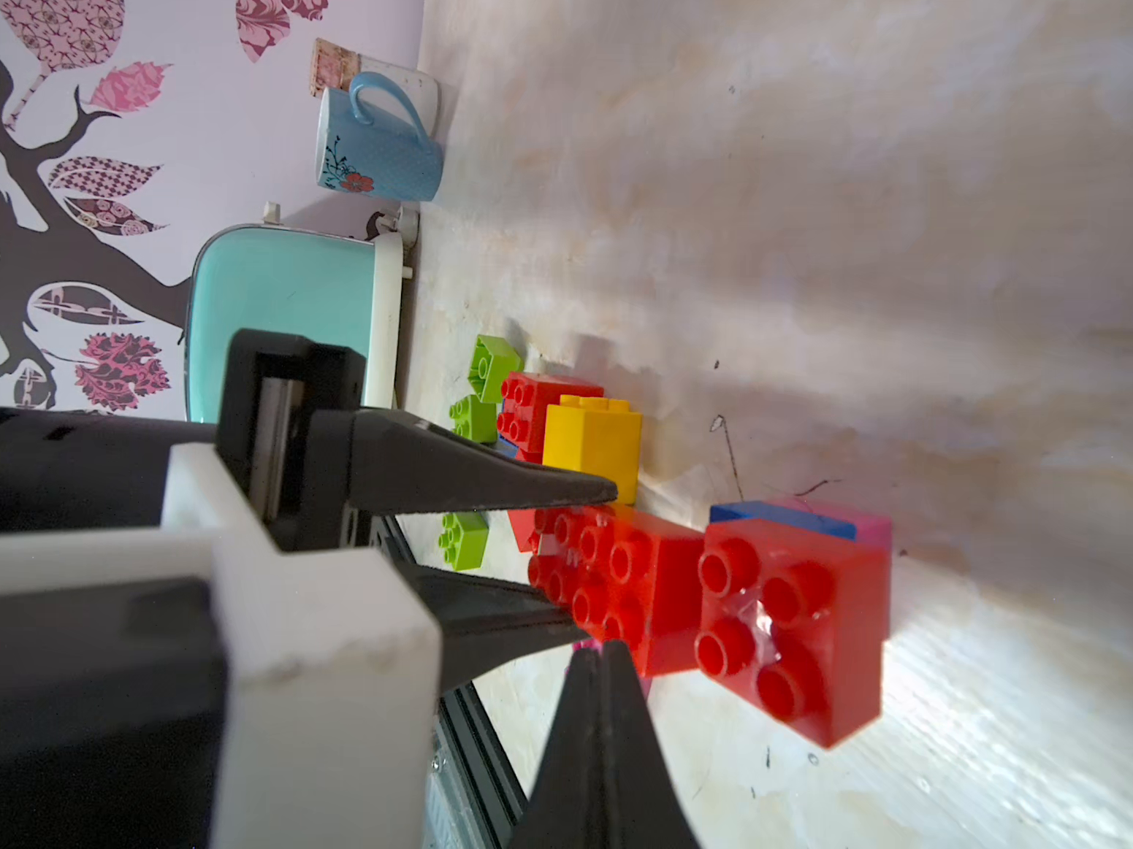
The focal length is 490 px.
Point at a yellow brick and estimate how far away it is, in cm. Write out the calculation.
Pixel: (594, 443)
Edges: (544, 446), (640, 453)
Span in pixels = sqrt((640 - 544)**2 + (453 - 446)**2) = 96 px
True span ~ 4.3 cm
Depth = focal length * true span / span in pixels = 490 * 4.3 / 96 = 21.9 cm
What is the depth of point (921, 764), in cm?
12.5
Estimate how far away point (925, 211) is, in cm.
13.3
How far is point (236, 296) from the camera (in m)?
0.47
